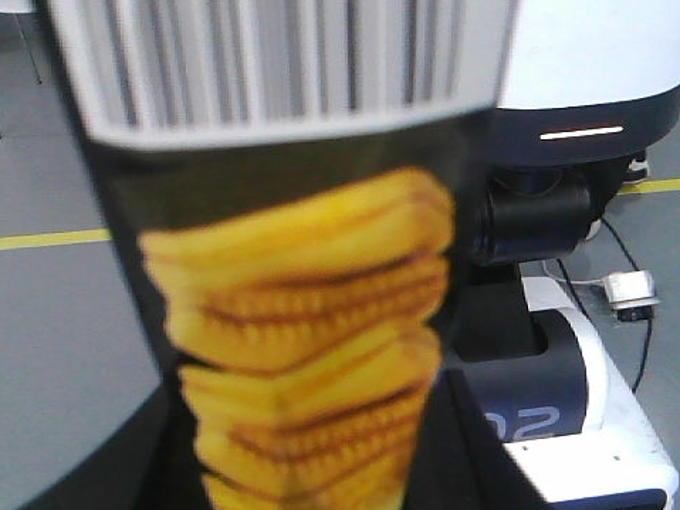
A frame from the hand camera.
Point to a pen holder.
no pen holder in view

At which pixel can you see a biscuit pack, and how far away, in m?
(301, 354), 0.070 m

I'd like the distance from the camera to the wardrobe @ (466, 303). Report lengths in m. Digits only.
not found

Point to the dark biscuit packet, then give the depth in m.
(308, 398), 0.073 m

